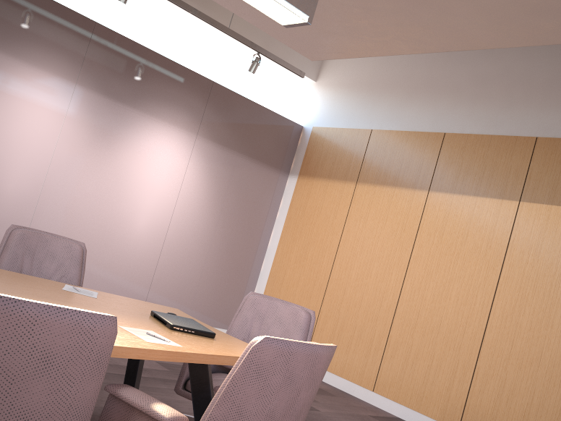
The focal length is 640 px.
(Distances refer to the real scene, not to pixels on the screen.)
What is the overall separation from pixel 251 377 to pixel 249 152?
640cm

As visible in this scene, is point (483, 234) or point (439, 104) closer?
point (483, 234)

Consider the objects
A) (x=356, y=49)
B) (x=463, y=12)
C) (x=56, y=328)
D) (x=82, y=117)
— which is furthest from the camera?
(x=82, y=117)

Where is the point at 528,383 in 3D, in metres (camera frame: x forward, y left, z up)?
(5.58, -2.19, -1.53)

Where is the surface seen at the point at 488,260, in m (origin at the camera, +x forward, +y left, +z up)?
(6.19, -2.03, -0.49)

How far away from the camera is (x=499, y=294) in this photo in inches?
237

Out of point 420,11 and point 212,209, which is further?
point 212,209

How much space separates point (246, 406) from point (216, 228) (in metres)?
6.14

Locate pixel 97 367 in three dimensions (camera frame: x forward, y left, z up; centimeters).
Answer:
(156, 44, -38)

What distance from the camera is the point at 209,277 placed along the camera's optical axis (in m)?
8.13

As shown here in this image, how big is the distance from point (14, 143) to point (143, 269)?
201 cm

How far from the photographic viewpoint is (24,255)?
384 centimetres

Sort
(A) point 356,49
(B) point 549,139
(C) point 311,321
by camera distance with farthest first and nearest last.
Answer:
(B) point 549,139
(A) point 356,49
(C) point 311,321

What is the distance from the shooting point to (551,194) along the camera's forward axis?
5.89 metres

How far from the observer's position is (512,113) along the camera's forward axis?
6.44 m

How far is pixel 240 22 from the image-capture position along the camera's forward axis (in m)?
7.94

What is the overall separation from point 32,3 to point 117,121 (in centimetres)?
143

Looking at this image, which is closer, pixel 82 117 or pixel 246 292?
pixel 82 117

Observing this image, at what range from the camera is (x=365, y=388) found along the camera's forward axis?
6861mm

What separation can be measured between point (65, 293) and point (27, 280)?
0.22 metres

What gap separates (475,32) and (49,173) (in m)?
4.45

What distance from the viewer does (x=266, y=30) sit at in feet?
18.6

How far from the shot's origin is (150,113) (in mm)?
7329
